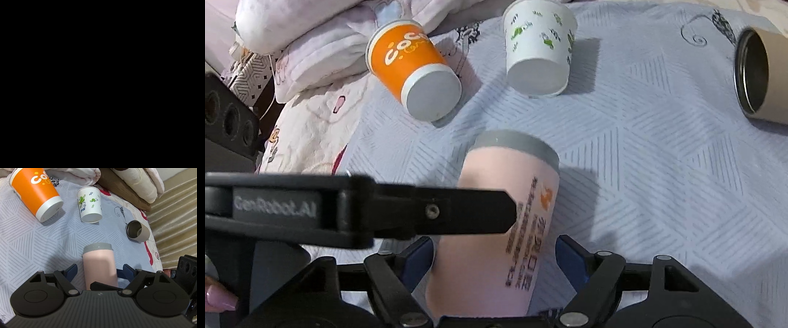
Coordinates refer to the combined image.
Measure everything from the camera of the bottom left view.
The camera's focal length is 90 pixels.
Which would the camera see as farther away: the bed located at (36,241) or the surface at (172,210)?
The farther one is the surface at (172,210).
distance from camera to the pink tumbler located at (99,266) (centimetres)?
Somewhere near 14.7 cm.
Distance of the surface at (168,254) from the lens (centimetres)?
77.0 cm.
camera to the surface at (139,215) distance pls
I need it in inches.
About 25.8 in.
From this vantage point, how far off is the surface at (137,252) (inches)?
Approximately 14.3 in.
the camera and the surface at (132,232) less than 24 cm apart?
no
